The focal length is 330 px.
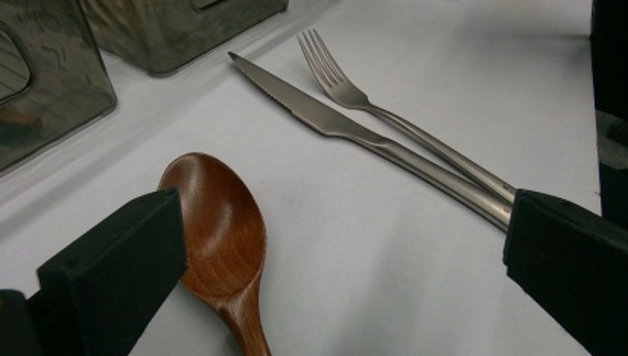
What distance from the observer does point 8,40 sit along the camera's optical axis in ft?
0.43

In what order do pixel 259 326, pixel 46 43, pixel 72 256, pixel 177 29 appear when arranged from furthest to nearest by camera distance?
1. pixel 177 29
2. pixel 46 43
3. pixel 259 326
4. pixel 72 256

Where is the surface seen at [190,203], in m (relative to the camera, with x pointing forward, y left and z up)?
(0.139, 0.052, -0.011)

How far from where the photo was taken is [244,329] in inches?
4.35

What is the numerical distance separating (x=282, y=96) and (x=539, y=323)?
174 mm

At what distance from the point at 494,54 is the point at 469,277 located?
0.23 metres

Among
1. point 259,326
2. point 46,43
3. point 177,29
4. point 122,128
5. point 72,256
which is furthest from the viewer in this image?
point 177,29

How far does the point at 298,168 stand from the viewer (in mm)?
176

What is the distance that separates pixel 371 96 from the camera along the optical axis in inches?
8.93

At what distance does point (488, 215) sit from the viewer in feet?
0.55

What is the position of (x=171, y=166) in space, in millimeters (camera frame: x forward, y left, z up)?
(144, 62, 5)

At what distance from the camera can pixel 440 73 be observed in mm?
258

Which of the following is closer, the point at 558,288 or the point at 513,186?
the point at 558,288

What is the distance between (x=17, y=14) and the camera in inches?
5.08

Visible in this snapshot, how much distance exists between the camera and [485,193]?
17.4 centimetres

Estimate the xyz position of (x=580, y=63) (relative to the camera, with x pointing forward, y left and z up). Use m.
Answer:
(0.299, -0.244, 0.105)

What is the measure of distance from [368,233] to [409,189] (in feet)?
0.13

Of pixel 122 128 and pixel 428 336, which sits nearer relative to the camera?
pixel 428 336

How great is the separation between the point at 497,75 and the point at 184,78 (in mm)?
241

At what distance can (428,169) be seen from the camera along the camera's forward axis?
18.0 centimetres

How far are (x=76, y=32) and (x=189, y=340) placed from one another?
0.15 metres

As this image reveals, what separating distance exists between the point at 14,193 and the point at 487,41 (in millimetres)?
361

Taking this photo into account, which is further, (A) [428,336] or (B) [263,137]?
(B) [263,137]
